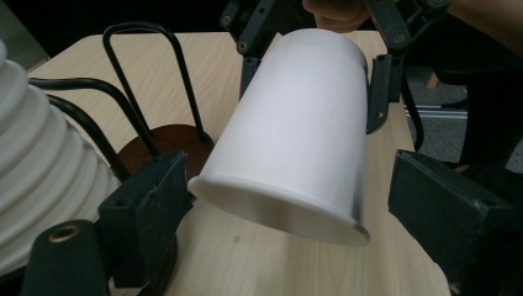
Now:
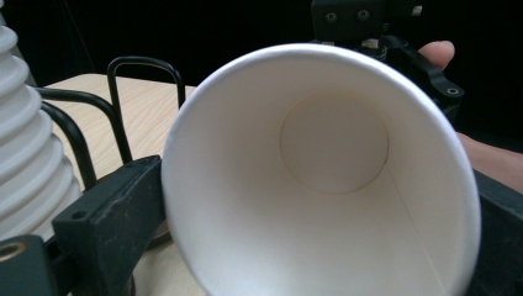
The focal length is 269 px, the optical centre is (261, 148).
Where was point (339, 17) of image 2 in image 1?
out of view
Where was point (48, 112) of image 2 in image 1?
[57, 106]
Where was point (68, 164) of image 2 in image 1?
[90, 149]
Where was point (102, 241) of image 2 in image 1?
on the gripper
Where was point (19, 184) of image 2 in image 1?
[54, 178]
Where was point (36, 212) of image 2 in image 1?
[76, 197]
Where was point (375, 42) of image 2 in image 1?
out of view
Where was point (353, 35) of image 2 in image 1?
out of view
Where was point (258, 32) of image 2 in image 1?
out of view
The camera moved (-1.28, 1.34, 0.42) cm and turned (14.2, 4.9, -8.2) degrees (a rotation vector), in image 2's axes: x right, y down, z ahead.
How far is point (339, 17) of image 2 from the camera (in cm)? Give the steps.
In image 1: out of view, so can't triangulate
Depth by eye ≈ 17.3 cm
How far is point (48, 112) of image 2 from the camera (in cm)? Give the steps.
In image 1: (57, 106)
Lens distortion: small
Without the rotation = (57, 106) rotated by (-14.2, -4.9, 8.2) degrees = (27, 141)
Disparity in y = 141 − 112 = 29 px
Pixels from centre = 141 − 148 = -7 px
Depth = (focal length × move down − pixels from centre × move ahead) ÷ disparity = (269 × 1.34 − (-7) × 0.42) ÷ 29 = (360.46 − (-2.94)) ÷ 29 = 363.4 ÷ 29 = 12.5 cm
